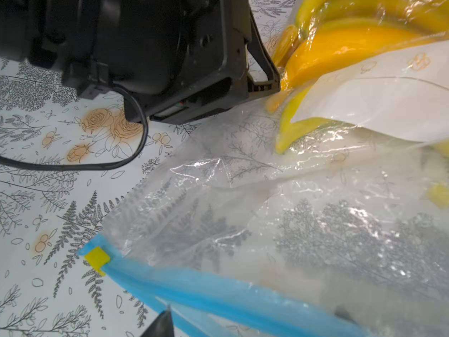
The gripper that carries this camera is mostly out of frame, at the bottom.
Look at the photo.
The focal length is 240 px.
In image space, the end effector points at the white label @ (435, 91) after moving up.
The forward distance from the fingertips along the tool axis to the white label @ (435, 91) is 77 millimetres.
To grasp the white label @ (435, 91), the jaws have to slide right.
